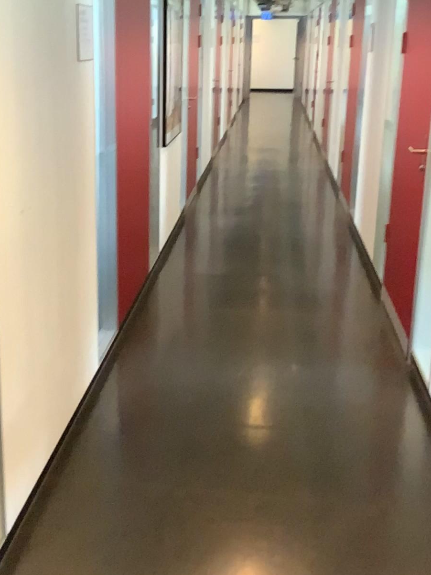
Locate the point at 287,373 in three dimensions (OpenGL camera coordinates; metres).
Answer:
(0.35, -0.41, -3.76)

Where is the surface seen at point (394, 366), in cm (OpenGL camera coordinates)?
(88, -38, -388)

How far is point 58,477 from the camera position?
9.31ft

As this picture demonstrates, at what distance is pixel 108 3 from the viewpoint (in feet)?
11.1

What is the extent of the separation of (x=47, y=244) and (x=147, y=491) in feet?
3.13

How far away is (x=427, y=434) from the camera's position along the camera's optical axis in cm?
324

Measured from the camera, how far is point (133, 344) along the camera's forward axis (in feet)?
13.2

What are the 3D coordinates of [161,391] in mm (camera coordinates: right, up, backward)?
(-246, -473, -3526)

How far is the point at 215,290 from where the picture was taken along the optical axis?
16.1 ft

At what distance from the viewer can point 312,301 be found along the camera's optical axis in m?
4.75

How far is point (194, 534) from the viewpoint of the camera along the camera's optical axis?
8.40 feet

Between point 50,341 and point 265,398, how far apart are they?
3.80 feet

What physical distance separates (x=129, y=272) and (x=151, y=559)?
2.07 metres

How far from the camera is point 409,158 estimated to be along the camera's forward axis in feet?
13.2

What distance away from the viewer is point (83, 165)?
3023mm
